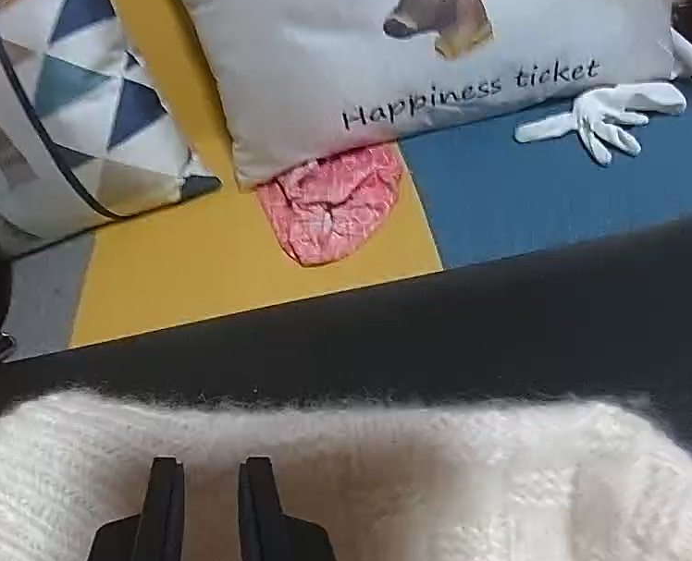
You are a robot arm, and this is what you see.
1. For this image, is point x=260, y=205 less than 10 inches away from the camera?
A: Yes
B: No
B
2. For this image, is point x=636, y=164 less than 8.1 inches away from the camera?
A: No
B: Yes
A
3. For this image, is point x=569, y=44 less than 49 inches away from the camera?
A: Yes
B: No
A
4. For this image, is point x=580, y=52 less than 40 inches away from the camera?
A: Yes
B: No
A
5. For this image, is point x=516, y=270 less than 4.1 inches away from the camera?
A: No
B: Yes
A
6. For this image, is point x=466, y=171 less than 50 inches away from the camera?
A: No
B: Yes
B
